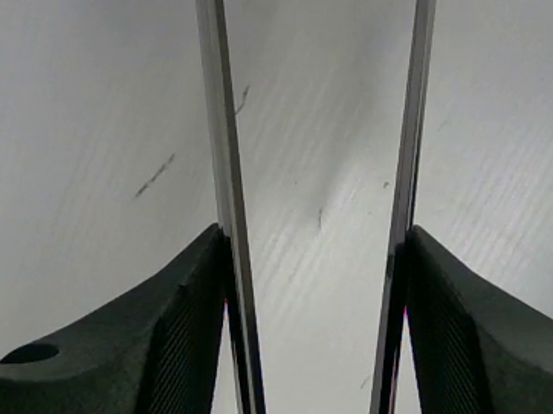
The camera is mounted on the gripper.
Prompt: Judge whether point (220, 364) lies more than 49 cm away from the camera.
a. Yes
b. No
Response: b

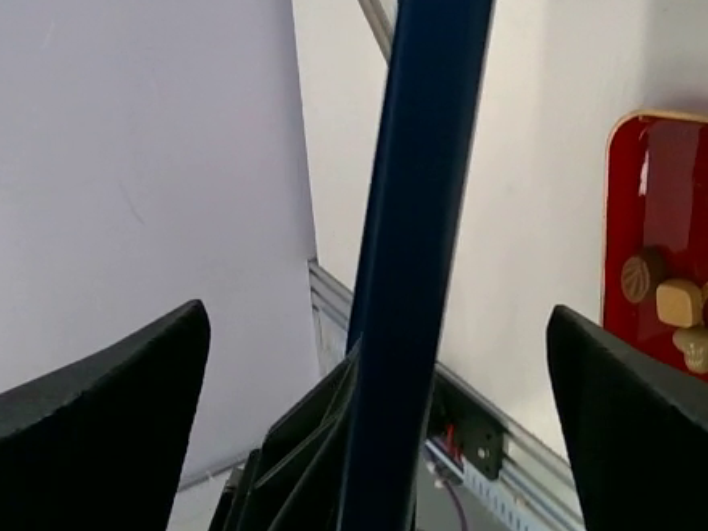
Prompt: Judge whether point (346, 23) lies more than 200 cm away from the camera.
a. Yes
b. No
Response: b

